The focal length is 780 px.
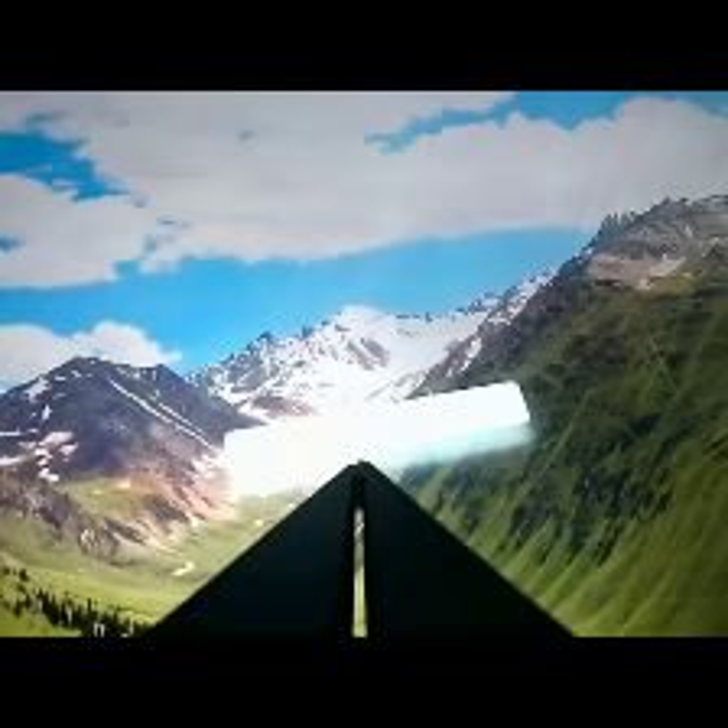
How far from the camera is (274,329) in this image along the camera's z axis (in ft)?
1.944

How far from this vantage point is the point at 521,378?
63.8cm

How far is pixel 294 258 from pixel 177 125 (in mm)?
164

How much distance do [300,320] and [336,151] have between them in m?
0.172

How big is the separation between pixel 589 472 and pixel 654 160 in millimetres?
305

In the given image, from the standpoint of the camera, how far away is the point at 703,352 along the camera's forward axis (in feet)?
2.230

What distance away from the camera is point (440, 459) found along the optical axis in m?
0.617

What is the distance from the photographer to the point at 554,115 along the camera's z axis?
2.392 feet

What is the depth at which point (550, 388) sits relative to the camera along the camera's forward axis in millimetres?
651

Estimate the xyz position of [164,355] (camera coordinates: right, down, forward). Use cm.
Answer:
(-12.8, -1.5, 56.9)

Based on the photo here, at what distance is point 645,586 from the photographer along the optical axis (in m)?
0.622

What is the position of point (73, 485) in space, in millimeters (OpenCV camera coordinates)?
(-178, 73, 522)

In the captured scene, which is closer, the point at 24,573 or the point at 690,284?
the point at 24,573

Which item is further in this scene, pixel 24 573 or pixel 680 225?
pixel 680 225

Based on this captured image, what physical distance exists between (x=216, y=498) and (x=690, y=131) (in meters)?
0.572

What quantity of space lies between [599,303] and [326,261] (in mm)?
240

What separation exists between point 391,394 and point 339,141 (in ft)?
0.786

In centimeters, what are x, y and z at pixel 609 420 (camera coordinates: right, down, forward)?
(22.9, 3.7, 66.1)

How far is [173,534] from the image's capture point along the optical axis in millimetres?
520

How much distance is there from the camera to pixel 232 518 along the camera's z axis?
20.89 inches
